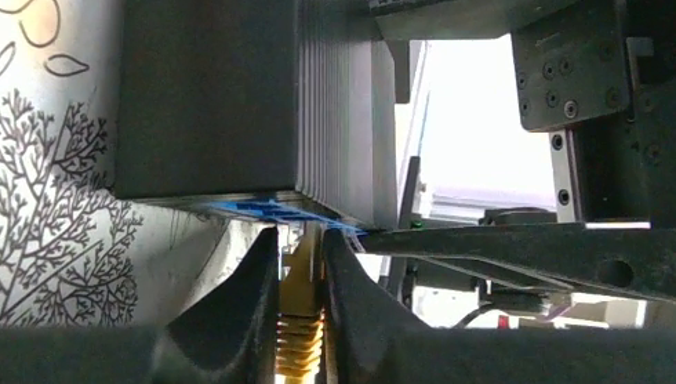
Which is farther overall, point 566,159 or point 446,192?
point 446,192

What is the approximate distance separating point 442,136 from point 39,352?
32.99 inches

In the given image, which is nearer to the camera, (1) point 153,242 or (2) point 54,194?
(2) point 54,194

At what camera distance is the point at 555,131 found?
0.22 meters

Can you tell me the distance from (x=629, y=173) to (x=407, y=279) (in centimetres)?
34.3

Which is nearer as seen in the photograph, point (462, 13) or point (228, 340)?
point (228, 340)

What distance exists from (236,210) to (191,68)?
0.112 ft

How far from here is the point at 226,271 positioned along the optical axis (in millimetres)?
151

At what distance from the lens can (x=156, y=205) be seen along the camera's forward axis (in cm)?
10.6

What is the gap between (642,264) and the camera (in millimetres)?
154

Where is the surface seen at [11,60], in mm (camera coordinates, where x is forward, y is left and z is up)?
(73, 42, 17)

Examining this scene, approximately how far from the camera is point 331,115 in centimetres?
11.3

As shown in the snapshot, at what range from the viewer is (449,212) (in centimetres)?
93.4

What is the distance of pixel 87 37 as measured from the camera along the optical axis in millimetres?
87

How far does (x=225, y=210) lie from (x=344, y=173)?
1.05 inches

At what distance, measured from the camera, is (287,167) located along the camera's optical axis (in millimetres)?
86

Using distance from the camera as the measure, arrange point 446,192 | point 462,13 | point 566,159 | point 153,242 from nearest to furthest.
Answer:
point 153,242 → point 462,13 → point 566,159 → point 446,192

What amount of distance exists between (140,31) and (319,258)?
0.204 ft

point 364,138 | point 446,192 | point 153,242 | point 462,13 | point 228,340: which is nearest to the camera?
point 228,340

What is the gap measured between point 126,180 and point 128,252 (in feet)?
0.06

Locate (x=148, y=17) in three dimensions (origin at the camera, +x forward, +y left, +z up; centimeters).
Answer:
(9.3, 3.1, 2.8)

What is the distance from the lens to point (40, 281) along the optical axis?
0.271 ft

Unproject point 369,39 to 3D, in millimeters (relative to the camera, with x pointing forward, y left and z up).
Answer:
(167, -9, 43)
